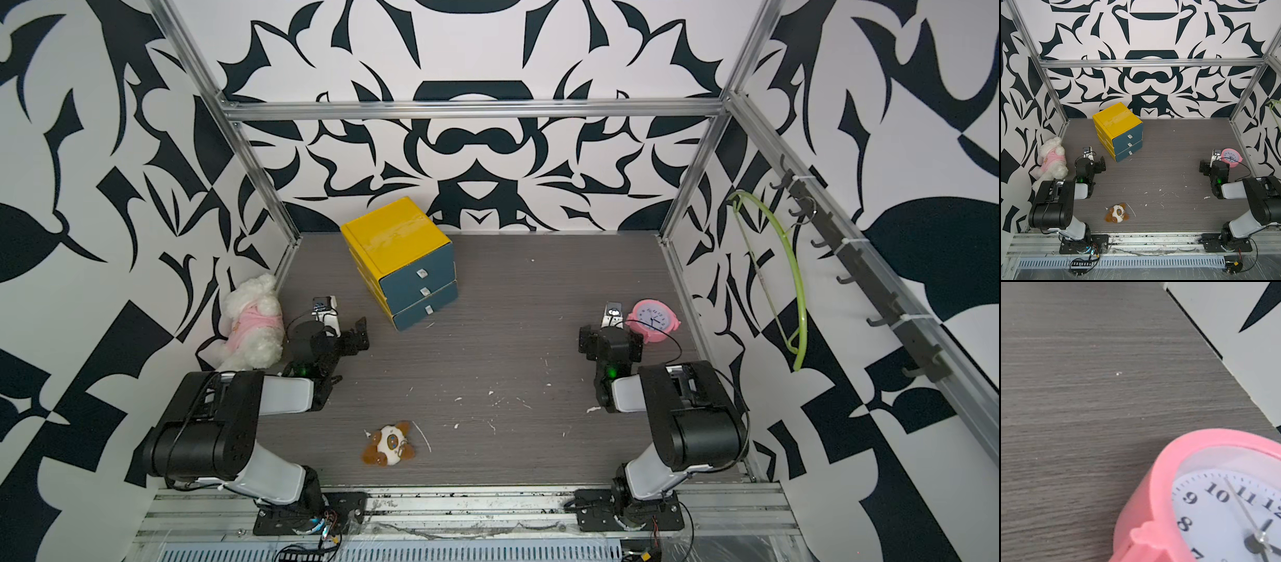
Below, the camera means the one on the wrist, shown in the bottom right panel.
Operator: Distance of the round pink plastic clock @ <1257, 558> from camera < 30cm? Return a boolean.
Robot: true
